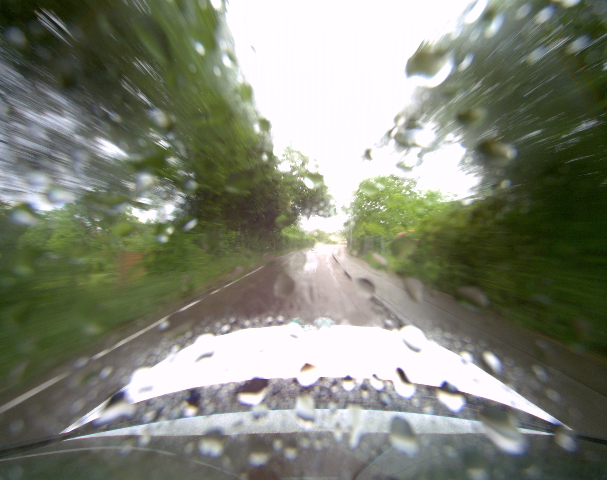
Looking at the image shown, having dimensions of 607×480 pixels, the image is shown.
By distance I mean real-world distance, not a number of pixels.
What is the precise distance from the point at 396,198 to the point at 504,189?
65.8 ft

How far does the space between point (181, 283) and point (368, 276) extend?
231 inches

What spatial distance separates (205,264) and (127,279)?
2133 millimetres

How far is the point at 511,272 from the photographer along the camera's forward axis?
374 cm

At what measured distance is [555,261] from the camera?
10.2 ft

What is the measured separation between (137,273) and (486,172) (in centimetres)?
765

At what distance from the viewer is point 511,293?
3723 millimetres

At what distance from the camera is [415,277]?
6.98m

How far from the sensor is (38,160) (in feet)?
10.2

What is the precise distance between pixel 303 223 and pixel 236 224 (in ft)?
103

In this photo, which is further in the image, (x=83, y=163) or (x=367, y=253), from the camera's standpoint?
(x=367, y=253)

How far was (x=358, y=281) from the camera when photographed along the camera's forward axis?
24.2 feet

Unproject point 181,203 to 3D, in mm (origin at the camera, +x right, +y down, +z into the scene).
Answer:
(-4195, -1169, 7553)

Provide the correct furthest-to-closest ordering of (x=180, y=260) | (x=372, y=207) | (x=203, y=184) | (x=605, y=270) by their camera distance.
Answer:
(x=372, y=207), (x=203, y=184), (x=180, y=260), (x=605, y=270)

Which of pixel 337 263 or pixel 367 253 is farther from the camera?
pixel 367 253

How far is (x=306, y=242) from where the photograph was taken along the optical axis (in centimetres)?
3821

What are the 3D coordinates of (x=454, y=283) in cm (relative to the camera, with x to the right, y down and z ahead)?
(327, 100, 507)

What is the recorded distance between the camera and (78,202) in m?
3.89

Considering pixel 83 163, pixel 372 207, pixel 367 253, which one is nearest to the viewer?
pixel 83 163

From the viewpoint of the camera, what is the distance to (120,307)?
3957 millimetres

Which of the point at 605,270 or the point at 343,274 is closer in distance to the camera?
the point at 605,270

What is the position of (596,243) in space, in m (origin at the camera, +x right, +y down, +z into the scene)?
(3.21, 0.05, 2.52)

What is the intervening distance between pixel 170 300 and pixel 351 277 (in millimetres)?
5796
